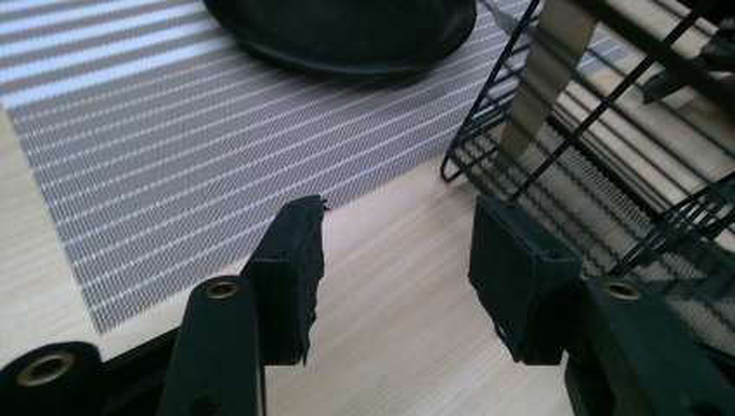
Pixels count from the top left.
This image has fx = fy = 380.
Q1. how far between the knife blade located at [536, 85] and the plate located at [347, 33]
Measure in meters.
A1. ~0.166m.

Q2. Say the depth of the plate located at [347, 33]. Measure in meters.
A2. ~0.281m.

Q3. What is the Euclidean distance between pixel [663, 314] and pixel [559, 307], in meters?
A3. ~0.017m.

